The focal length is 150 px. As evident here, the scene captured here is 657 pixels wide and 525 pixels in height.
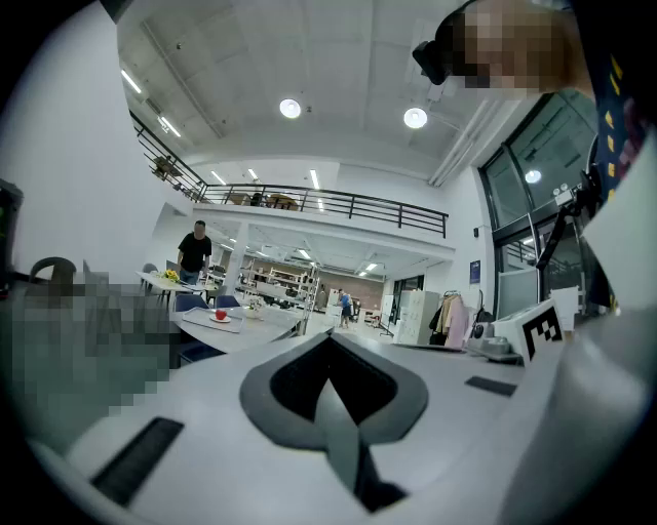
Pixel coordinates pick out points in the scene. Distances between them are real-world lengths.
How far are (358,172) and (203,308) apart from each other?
15.814ft

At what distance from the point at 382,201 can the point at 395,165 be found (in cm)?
138.8

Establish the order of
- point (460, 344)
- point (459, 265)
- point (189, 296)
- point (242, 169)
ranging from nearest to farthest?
point (189, 296), point (460, 344), point (459, 265), point (242, 169)

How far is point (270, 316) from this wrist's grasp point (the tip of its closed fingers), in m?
1.626

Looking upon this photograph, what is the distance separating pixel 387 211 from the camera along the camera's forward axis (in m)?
3.812

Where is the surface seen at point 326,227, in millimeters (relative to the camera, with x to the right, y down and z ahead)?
(-24, -861, 3615)

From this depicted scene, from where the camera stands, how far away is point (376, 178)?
4128 mm

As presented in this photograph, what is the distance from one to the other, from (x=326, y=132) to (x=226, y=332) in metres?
5.549

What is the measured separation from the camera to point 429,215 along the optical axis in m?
3.741

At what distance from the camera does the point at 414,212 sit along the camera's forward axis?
375.7 centimetres

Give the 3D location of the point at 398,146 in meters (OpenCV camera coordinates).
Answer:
(2.216, -3.683, 3.934)

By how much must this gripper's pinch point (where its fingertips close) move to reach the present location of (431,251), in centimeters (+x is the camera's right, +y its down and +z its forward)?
(253.2, -34.0, 328.3)

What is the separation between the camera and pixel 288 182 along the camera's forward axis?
6.477 meters

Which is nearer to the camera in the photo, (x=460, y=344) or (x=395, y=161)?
(x=460, y=344)

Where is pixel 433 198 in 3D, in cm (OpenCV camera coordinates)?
(313.1, -193.1, 388.8)

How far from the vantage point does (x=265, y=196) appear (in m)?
4.213

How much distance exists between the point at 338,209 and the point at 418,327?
12.381ft

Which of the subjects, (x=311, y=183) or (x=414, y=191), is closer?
(x=414, y=191)

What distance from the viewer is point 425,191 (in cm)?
395.1

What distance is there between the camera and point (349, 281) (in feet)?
20.933

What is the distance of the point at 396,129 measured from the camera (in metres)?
3.512

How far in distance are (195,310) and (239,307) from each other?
0.624 meters

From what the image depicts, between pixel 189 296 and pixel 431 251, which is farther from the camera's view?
pixel 431 251

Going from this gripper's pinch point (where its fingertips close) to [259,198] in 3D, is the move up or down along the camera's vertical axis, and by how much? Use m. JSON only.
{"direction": "up", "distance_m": 1.980}

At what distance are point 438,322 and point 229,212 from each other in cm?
579.1

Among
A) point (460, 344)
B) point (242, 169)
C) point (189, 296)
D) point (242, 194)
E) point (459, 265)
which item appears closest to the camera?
point (189, 296)

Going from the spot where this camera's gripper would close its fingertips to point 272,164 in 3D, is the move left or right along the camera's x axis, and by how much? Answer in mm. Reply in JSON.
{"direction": "left", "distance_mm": 2268}
